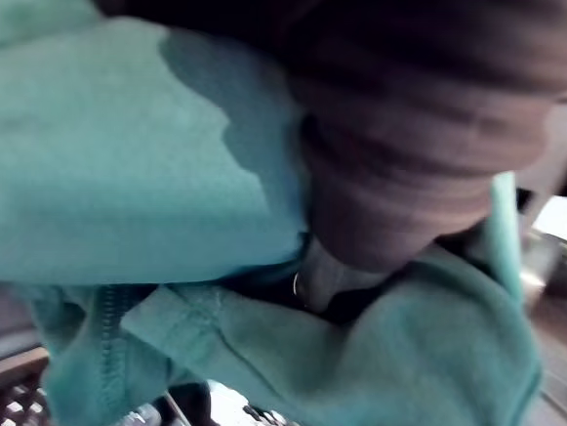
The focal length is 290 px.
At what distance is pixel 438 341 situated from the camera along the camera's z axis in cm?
6.2

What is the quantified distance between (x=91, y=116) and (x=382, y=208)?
0.07 m

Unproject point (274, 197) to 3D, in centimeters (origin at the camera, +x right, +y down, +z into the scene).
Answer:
(-0.2, -0.4, 7.2)

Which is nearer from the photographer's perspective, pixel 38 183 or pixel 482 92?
pixel 482 92

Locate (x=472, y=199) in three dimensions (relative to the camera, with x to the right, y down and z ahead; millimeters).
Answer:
(36, -2, 55)

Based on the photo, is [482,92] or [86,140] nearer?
[482,92]

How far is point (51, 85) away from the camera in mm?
72

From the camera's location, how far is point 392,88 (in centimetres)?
4.7

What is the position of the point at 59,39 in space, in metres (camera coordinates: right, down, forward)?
(-0.053, -0.041, 0.072)

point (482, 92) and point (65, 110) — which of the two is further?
point (65, 110)

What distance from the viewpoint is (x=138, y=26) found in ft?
0.23

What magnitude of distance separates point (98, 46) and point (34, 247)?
0.05 metres

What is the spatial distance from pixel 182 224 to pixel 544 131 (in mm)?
70

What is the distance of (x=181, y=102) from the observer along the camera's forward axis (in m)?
0.07

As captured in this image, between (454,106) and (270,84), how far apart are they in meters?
0.04

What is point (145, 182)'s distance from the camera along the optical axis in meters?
0.08

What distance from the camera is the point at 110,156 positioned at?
76 millimetres

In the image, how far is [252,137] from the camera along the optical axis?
2.79 inches

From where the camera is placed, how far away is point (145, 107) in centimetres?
7.5

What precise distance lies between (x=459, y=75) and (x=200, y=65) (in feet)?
0.17

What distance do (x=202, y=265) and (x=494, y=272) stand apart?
0.239 feet
